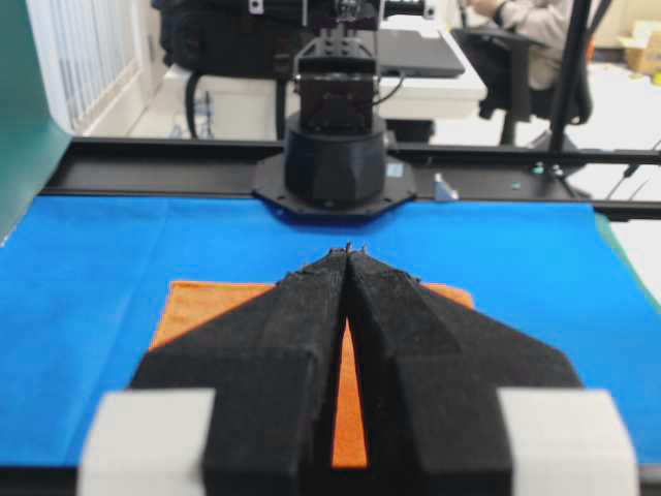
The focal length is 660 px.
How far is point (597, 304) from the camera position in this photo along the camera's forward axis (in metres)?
0.650

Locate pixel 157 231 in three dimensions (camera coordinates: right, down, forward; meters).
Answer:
(-0.192, -0.014, 0.780)

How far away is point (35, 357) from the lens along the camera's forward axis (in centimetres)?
59.3

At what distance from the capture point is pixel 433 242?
0.745 m

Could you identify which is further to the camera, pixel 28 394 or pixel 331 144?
pixel 331 144

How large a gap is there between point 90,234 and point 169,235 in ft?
0.312

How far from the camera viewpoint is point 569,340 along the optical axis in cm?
60.0

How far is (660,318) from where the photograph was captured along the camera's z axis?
0.634 m

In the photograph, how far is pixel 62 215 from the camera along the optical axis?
815mm

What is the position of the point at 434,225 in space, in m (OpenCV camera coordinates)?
(0.136, -0.021, 0.775)

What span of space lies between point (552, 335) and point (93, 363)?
0.418 metres

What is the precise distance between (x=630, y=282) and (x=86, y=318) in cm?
55.6

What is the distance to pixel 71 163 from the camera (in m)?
0.943

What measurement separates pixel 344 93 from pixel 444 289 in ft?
0.815

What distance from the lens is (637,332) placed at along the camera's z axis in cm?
61.4

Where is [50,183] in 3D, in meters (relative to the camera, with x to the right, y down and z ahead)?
(-0.364, -0.082, 0.887)

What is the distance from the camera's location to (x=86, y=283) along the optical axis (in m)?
0.690

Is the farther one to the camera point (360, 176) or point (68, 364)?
point (360, 176)

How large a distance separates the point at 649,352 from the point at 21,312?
59.6 cm

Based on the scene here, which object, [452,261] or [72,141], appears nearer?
[452,261]

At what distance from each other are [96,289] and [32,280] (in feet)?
0.249
